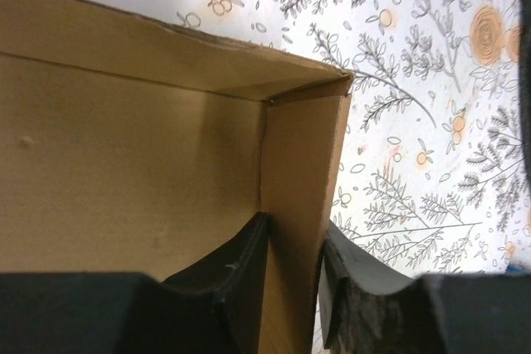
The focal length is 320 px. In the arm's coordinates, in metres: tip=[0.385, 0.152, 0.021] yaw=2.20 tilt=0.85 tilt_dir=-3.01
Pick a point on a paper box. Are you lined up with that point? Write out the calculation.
Paper box: pixel (159, 129)
Where the gripper would land if lowered vertically: (271, 210)
Gap right in the image ~ -0.052 m
Gap up in the image ~ 0.042 m
Image right, in the arm's axes = (cos(yaw), sin(yaw)) = (cos(2.20), sin(2.20)) = (-0.589, 0.808)
Image up, in the arm's axes = (-sin(yaw), cos(yaw)) = (-0.808, -0.589)
Move = gap right * image right + gap up * image up = -0.052 * (-0.589, 0.808) + 0.042 * (-0.808, -0.589) = (-0.003, -0.067) m
New position = tip + move = (0.385, 0.152) + (-0.003, -0.067) = (0.382, 0.085) m
Length of the move = sqrt((-0.003)**2 + (-0.067)**2) = 0.067 m
Lined up (within 0.02 m)? 0.067 >= 0.02, so no
